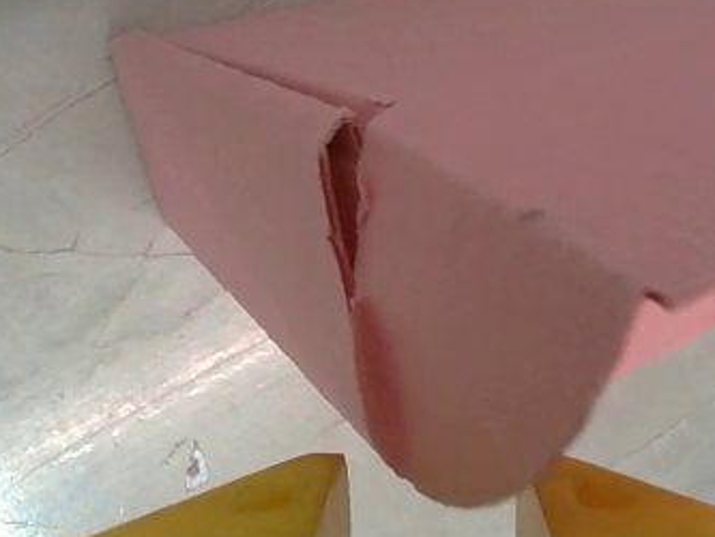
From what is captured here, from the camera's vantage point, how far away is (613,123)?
7.6 cm

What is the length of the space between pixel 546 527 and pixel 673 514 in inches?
0.44

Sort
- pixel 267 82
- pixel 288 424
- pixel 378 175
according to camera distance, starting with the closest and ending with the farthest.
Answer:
pixel 378 175, pixel 267 82, pixel 288 424

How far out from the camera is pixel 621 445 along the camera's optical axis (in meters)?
0.27

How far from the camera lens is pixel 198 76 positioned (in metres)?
0.12

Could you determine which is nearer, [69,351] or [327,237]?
[327,237]

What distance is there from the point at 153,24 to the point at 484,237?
12.3cm

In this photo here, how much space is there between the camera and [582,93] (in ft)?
0.28

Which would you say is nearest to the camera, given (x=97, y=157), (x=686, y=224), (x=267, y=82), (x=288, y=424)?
(x=686, y=224)

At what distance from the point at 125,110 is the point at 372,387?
103 mm

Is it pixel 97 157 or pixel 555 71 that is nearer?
pixel 555 71

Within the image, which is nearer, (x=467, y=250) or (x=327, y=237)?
(x=467, y=250)

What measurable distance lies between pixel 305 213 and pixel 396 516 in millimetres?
158

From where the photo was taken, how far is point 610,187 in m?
0.06

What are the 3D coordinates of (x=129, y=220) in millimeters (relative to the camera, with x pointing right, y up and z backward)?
(-46, 10, -177)

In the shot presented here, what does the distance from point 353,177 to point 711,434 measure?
0.24m

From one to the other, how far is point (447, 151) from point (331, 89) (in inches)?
1.01

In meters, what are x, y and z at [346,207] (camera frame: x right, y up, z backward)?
(-0.001, 0.006, -0.085)

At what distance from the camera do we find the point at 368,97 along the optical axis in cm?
8.8

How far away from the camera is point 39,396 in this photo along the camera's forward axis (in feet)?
0.59

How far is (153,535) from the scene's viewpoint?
76mm

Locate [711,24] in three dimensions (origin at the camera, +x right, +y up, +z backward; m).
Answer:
(0.047, 0.032, -0.106)

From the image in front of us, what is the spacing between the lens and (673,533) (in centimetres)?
7.1
